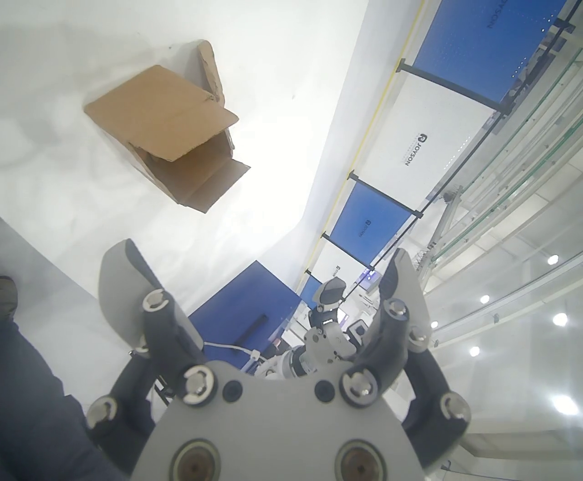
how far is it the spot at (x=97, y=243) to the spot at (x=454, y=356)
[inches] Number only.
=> 249.0
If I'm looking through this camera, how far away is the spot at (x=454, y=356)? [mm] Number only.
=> 4502
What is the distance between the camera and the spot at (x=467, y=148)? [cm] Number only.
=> 244.3
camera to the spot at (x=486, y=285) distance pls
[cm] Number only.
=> 433.6
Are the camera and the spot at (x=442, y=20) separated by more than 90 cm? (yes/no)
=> yes
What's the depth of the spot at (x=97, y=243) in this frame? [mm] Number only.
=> 262
